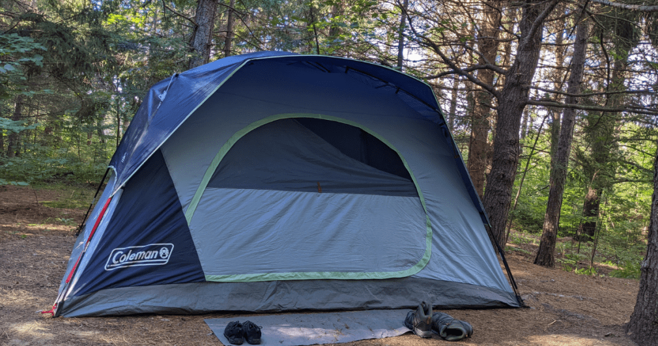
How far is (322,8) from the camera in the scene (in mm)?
8644

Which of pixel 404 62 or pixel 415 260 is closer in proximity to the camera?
pixel 415 260

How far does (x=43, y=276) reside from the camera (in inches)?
146

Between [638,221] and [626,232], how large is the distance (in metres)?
0.57

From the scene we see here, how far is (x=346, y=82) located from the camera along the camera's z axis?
403 cm

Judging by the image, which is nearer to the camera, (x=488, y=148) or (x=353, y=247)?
(x=353, y=247)

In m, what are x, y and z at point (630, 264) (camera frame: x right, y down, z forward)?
(5.69, 1.73, 7.67)

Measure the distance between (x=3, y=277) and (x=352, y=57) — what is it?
5.08m

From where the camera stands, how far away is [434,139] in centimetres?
418

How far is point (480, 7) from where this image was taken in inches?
309

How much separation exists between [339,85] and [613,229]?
8.27m

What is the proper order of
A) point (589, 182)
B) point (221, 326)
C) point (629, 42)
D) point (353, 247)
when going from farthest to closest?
1. point (589, 182)
2. point (629, 42)
3. point (353, 247)
4. point (221, 326)

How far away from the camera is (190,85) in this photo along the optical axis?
339 centimetres

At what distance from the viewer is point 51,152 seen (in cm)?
689

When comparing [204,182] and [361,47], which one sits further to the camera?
[361,47]

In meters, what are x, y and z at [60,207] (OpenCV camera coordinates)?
(-4.83, 0.62, 7.34)

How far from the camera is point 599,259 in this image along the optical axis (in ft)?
30.1

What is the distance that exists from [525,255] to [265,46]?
6.99 metres

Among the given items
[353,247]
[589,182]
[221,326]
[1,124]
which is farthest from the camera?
[589,182]

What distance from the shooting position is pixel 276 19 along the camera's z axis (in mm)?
6144

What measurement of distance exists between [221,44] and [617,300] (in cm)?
780

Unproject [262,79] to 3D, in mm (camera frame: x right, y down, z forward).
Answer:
(-621, -873, 3789)

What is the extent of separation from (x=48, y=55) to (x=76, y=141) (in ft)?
8.81
